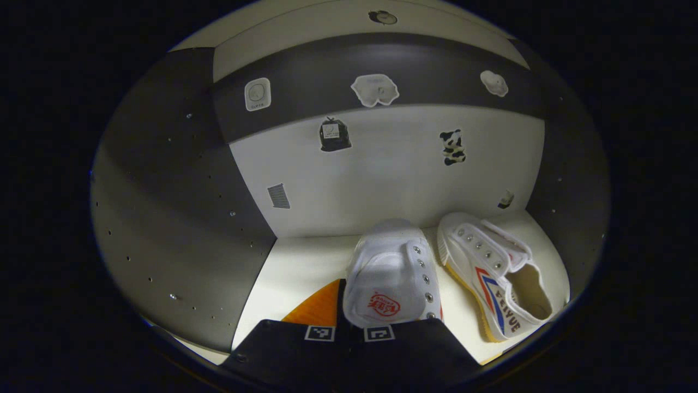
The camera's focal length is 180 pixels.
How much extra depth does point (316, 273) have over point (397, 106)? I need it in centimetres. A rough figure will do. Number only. 7
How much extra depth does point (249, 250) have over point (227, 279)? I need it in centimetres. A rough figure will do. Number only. 6
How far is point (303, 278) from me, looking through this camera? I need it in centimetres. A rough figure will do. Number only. 21
